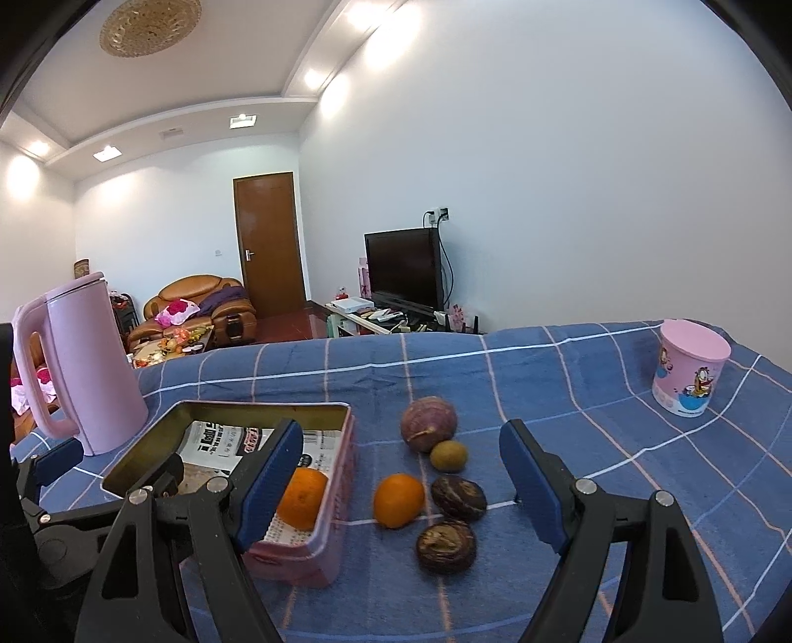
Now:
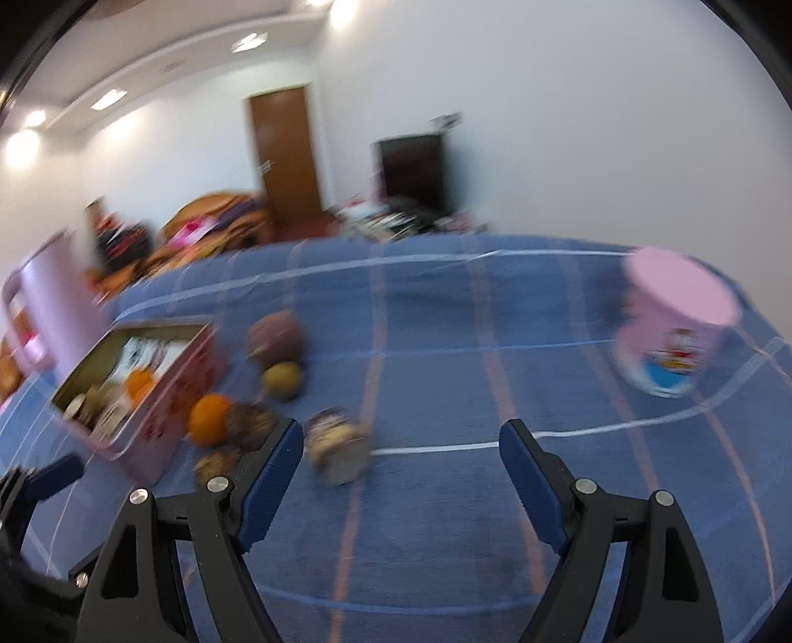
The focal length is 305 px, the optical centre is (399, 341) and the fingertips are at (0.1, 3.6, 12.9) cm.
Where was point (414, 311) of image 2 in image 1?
[524, 389]
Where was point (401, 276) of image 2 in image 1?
[508, 362]
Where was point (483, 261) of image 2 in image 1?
[565, 346]
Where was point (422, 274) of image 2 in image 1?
[524, 360]
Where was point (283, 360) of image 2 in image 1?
[447, 439]
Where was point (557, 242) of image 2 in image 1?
[602, 326]
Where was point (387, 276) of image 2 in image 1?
[496, 363]
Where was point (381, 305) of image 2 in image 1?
[499, 387]
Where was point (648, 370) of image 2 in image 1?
[685, 400]
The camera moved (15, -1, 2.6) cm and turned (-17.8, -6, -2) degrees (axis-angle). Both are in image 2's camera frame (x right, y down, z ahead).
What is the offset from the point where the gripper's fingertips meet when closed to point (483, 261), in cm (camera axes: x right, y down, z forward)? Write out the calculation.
Match in image 1: (565, 346)
Lens distortion: too large to triangulate
Depth: about 25.8 cm
Right of the camera: about 7.5 cm
Down from the camera: about -7.1 cm
From the fingertips = (right, down, depth) - fingertips = (7.5, -7.1, 25.8) - (0.1, 3.6, 12.9) = (7.4, -10.7, 12.9) cm
Would the fingertips close on that exact spot? no
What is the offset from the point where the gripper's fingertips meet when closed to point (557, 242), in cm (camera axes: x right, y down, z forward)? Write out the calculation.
Match in image 1: (602, 326)
Lens distortion: too large to triangulate
Depth: about 26.1 cm
Right of the camera: about 15.6 cm
Down from the camera: about -9.8 cm
From the fingertips = (right, down, depth) - fingertips = (15.6, -9.8, 26.1) - (0.1, 3.6, 12.9) = (15.5, -13.4, 13.2) cm
Would the fingertips close on that exact spot? no
